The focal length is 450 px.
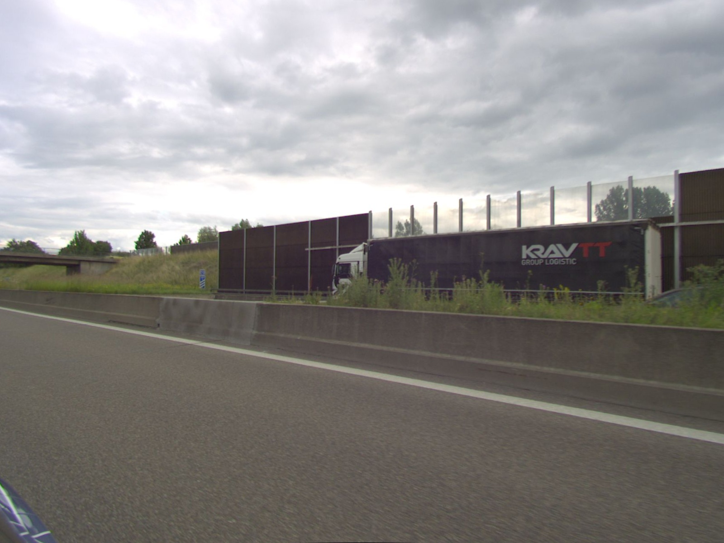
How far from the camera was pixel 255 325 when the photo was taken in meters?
9.88

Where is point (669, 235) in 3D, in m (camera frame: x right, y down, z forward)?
(10.89, -1.22, 15.98)

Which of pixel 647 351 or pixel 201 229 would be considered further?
pixel 201 229

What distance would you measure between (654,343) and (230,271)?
152ft

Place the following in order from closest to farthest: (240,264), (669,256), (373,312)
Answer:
(373,312) < (669,256) < (240,264)

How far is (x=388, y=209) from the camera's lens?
34207mm

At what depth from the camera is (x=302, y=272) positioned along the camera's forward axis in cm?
4038

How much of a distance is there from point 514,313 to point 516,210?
22.6 m

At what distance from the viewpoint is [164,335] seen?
1201 centimetres

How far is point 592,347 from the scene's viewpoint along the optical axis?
547 centimetres

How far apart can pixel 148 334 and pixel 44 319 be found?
26.5 ft

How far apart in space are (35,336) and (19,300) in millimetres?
15041

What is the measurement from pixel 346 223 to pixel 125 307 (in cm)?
2360

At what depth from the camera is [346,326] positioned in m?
8.16

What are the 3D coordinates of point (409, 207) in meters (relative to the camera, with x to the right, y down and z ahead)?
(3.44, -4.49, 32.86)

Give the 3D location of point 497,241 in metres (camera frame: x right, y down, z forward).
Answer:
(6.08, -1.30, 20.13)

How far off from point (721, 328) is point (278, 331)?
7216 millimetres

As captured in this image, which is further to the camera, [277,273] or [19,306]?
[277,273]

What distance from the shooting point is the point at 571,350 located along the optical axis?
558 centimetres

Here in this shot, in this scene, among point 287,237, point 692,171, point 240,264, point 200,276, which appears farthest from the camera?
point 200,276

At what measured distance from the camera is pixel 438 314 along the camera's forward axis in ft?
22.6

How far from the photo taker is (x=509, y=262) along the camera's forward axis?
19805 mm

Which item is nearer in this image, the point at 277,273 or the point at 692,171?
the point at 692,171
